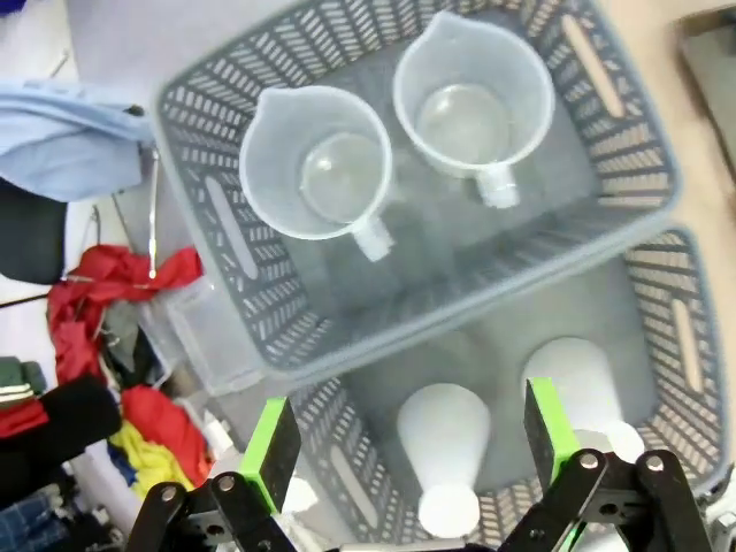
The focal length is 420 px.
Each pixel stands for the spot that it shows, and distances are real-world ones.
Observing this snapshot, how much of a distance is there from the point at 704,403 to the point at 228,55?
44.6 centimetres

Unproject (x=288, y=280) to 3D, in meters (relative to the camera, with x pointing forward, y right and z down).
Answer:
(0.349, -0.071, -0.002)

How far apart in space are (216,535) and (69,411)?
47.61 inches

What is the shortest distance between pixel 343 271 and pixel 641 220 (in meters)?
0.244

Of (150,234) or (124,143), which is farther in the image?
(150,234)

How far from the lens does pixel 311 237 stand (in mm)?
251

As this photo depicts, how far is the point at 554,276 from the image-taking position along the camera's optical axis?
0.738 ft

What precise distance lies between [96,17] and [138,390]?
1608mm

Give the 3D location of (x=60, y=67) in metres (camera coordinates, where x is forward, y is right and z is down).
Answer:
(1.341, -1.431, -0.986)

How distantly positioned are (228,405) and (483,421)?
4.079ft

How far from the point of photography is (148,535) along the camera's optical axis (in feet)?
0.252

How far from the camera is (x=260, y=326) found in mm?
277

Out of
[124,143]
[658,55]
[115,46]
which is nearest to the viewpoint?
[658,55]

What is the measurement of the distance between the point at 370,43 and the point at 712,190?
358 mm

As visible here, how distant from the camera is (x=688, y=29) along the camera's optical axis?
273 millimetres

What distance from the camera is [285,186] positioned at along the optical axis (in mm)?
336

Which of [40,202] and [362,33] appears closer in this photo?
[362,33]

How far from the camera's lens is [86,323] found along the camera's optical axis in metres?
1.197

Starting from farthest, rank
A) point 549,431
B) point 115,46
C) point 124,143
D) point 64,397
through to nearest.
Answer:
1. point 115,46
2. point 124,143
3. point 64,397
4. point 549,431

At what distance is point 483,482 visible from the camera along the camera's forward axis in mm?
379

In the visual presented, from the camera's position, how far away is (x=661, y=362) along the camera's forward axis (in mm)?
318

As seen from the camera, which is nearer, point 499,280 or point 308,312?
point 499,280

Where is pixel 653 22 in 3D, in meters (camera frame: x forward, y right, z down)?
(0.294, 0.285, -0.264)
